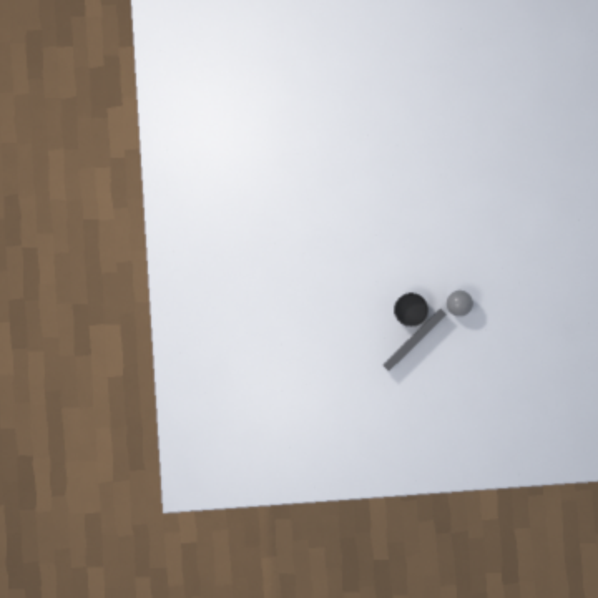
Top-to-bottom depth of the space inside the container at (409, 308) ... 2.1 cm
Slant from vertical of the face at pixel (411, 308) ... 89 deg
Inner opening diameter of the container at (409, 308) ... 4.7 cm
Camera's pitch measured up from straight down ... 6 deg
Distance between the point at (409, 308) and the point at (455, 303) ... 7.4 cm
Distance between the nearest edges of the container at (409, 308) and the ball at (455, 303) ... 2.8 cm
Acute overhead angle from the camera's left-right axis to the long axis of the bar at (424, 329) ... 44 deg
